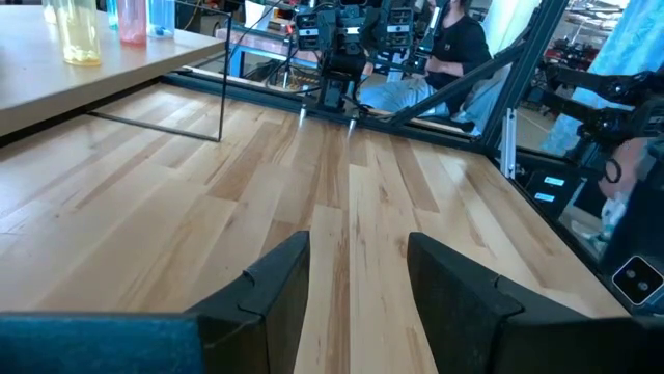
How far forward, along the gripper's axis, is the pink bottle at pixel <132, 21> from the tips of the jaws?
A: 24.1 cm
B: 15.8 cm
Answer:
A
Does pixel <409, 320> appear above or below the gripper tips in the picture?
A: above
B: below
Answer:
B
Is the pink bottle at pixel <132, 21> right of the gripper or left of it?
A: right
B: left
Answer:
B
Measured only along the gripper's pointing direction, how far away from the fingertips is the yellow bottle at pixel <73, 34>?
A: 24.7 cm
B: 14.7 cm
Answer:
B
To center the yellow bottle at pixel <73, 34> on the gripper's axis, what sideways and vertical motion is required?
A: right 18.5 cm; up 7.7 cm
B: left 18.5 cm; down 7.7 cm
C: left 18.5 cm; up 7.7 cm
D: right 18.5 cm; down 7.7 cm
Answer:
C
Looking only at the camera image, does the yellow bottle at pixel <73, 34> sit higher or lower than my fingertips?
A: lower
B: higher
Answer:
B
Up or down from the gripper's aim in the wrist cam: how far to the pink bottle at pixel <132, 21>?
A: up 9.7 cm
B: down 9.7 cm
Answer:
A
